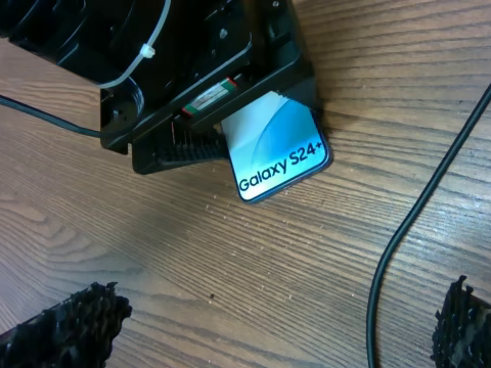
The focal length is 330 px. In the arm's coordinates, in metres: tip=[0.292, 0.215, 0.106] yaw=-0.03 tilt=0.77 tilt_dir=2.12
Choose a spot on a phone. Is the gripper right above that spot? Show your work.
Phone: at (279, 151)
Spot straight below the gripper: (374, 276)
Error right in the picture ≈ -0.060 m
Error up in the picture ≈ 0.082 m
Picture right, in the arm's axes = (cos(yaw), sin(yaw)) = (cos(-0.03), sin(-0.03)) = (1.000, -0.030)
Picture up, in the arm's axes = (-sin(yaw), cos(yaw)) = (0.030, 1.000)
Move = error right * picture right + error up * picture up = -0.060 * (1.000, -0.030) + 0.082 * (0.030, 1.000) = (-0.058, 0.084) m
New position = tip + move = (0.292, 0.215) + (-0.058, 0.084) = (0.234, 0.299) m
Length of the move = sqrt((-0.058)^2 + 0.084^2) = 0.102 m
Lined up (within 0.02 m)? 0.102 >= 0.02, so no
